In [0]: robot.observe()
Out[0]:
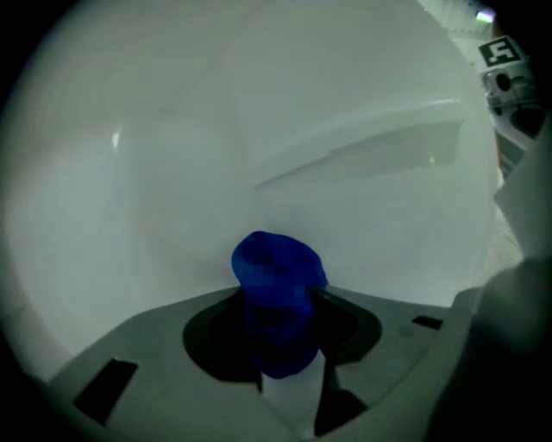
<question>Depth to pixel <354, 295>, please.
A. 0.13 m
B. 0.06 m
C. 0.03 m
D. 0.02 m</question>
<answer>B</answer>
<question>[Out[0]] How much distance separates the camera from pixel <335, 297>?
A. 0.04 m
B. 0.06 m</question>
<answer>B</answer>
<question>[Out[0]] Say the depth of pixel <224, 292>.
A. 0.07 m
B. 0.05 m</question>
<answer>A</answer>
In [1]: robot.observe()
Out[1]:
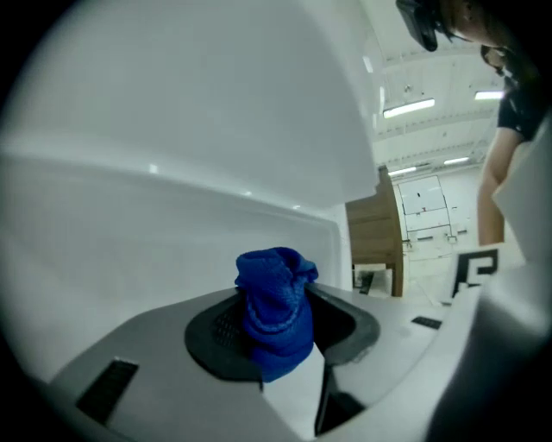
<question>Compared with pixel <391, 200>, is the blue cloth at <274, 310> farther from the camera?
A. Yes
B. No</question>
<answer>B</answer>
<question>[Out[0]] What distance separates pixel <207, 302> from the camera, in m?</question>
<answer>0.06 m</answer>
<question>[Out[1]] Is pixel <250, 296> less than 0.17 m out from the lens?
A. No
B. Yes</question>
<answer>B</answer>
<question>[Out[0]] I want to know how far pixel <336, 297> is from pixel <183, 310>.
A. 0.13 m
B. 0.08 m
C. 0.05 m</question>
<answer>B</answer>
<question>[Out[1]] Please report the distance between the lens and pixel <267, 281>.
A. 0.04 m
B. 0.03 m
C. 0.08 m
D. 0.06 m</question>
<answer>C</answer>
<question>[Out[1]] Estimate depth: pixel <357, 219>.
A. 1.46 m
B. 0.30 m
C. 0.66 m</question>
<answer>C</answer>
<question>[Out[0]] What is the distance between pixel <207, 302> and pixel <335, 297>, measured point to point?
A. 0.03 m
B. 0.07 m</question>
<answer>B</answer>
